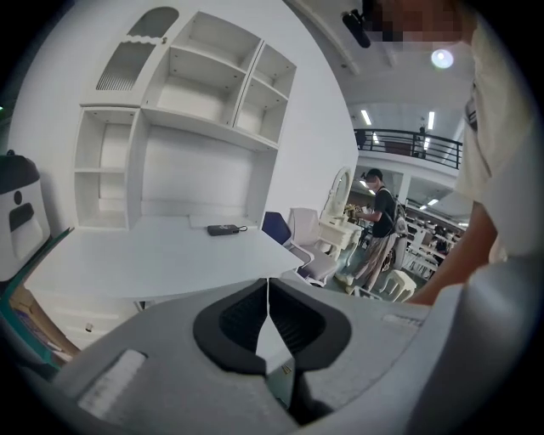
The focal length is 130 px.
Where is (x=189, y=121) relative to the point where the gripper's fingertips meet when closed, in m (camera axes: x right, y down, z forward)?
(-0.375, -0.485, 0.343)

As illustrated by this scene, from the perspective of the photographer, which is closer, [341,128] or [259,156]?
[259,156]

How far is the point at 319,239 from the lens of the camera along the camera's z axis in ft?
5.274

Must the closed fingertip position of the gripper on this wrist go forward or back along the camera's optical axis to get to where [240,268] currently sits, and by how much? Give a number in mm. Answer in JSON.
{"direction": "forward", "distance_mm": 326}

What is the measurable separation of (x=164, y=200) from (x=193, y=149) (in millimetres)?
346

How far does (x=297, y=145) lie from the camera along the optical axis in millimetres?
1101

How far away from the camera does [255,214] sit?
0.873 meters

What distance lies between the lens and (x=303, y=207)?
1.436 metres

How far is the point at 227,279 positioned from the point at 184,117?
26.04 inches

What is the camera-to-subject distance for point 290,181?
1190mm

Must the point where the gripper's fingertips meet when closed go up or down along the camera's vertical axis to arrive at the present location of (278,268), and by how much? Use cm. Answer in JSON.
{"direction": "down", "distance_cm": 15.6}

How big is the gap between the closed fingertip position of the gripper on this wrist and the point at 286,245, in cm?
119.1

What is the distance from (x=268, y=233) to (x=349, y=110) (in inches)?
230.98

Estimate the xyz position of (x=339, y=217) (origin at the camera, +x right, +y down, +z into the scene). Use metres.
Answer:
(1.050, 0.020, 1.772)

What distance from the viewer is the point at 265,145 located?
27.00 inches

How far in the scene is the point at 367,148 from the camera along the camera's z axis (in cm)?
343.5

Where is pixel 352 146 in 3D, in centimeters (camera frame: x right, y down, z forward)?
(139.6, -116.5, 177.9)

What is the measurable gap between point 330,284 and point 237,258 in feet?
6.009

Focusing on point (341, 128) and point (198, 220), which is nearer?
point (198, 220)

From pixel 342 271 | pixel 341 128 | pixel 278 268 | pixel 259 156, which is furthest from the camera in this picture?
pixel 342 271

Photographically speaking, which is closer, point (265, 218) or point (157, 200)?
point (157, 200)

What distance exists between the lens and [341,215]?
2073 mm

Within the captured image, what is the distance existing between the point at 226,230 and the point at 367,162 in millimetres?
4651

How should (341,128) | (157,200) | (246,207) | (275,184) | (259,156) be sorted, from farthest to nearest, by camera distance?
1. (341,128)
2. (275,184)
3. (246,207)
4. (259,156)
5. (157,200)

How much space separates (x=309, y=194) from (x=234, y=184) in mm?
913

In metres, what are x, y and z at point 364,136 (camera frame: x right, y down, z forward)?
(3.319, -2.779, 3.446)

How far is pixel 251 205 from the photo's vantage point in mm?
916
